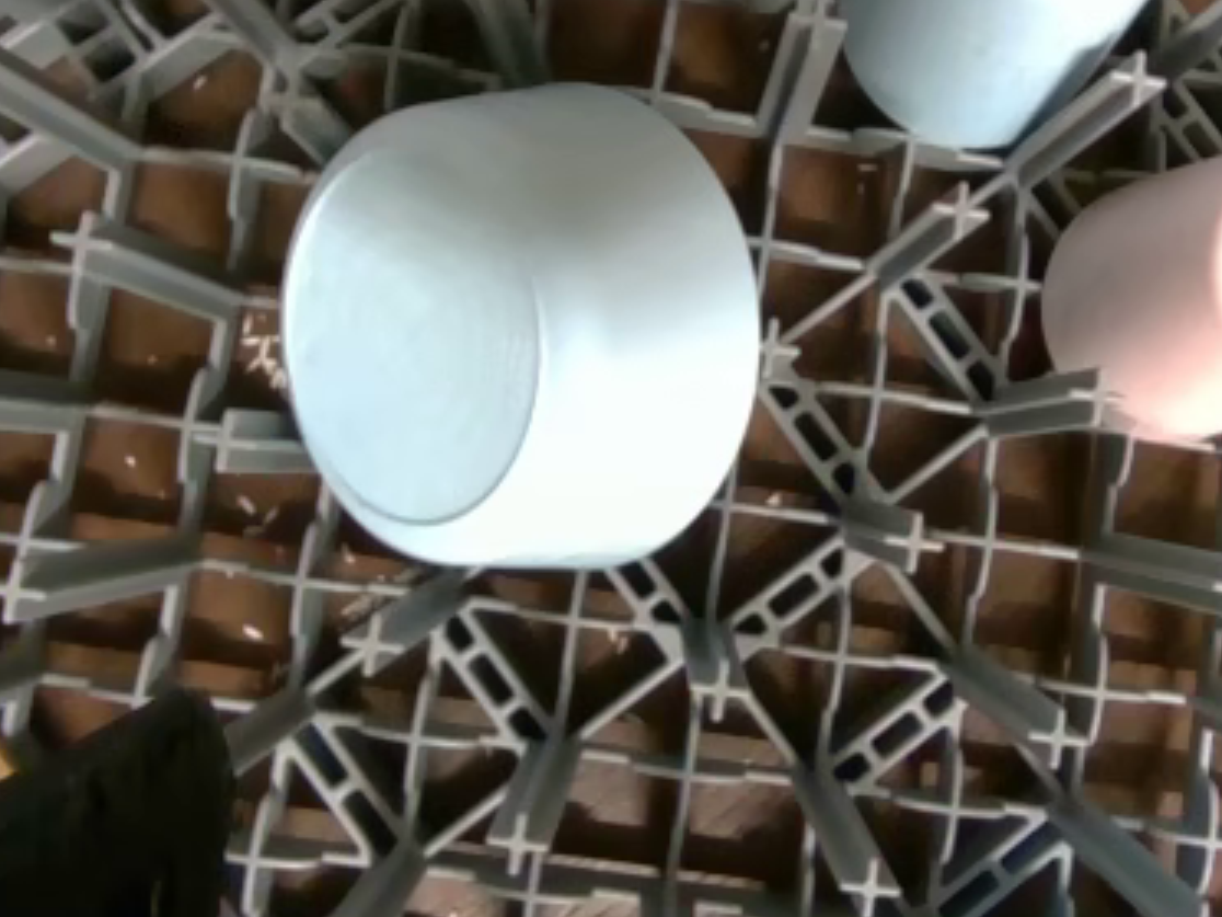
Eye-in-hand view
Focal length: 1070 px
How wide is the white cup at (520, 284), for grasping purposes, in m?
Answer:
0.109 meters
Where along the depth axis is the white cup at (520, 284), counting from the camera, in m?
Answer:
0.206 meters
